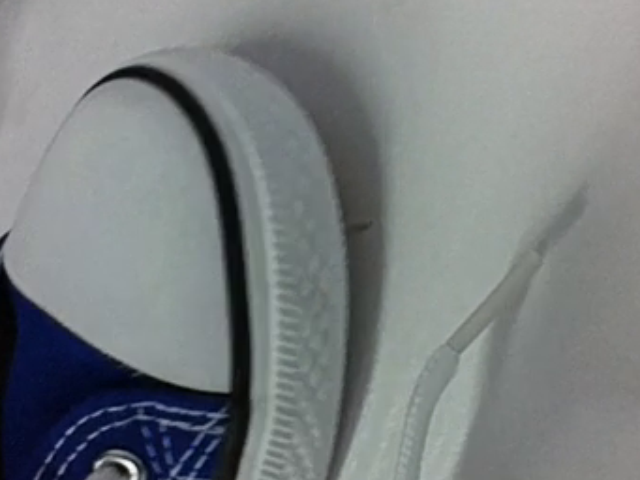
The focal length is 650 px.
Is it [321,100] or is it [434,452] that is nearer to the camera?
[434,452]

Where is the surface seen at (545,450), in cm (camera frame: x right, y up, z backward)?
(4.0, -3.8, -10.8)

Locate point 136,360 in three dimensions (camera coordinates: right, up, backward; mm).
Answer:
(-33, -21, -111)

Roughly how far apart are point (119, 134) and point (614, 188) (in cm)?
9.0

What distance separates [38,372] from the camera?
0.116 metres

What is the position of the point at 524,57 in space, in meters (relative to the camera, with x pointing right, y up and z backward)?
(0.038, 0.035, -0.116)

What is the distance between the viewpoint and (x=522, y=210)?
11.4 centimetres

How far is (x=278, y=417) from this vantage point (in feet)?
0.364

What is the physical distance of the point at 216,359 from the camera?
0.109m

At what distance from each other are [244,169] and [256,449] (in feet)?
0.160

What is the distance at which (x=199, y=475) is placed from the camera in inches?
4.35

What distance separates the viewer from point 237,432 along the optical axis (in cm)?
10.9

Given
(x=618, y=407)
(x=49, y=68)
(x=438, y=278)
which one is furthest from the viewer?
(x=49, y=68)

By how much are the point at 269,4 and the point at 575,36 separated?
0.240 feet

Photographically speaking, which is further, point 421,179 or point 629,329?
point 421,179

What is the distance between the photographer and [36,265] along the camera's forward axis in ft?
0.394

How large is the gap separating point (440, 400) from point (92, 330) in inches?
2.61

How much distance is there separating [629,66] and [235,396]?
0.302ft

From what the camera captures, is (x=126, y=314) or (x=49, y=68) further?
(x=49, y=68)

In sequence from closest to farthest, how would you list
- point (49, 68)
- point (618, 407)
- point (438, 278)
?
point (618, 407)
point (438, 278)
point (49, 68)

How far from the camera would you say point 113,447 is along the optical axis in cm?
11.0

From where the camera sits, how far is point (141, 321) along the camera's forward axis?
0.111 meters

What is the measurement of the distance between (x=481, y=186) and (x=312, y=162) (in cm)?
3.2
